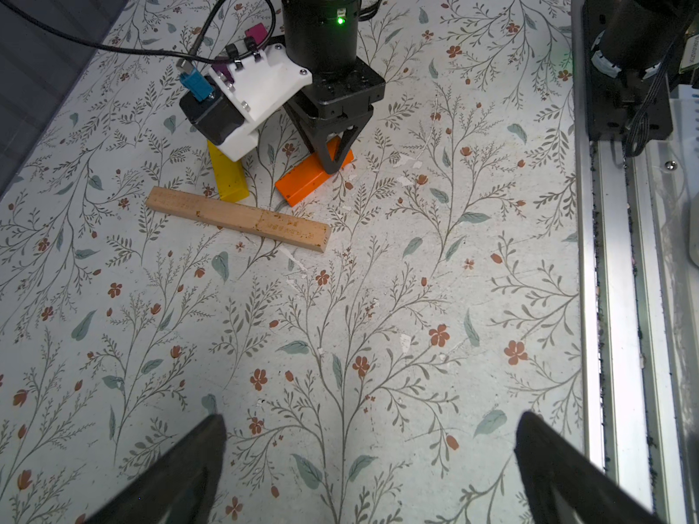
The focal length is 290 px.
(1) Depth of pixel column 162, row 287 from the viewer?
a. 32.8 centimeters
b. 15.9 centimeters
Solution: a.
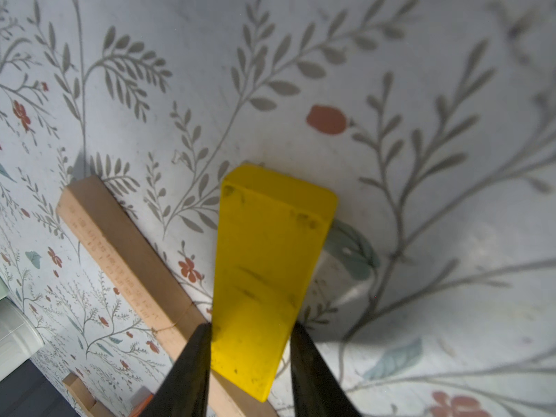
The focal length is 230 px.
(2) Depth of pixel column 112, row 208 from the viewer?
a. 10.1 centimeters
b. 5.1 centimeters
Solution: a.
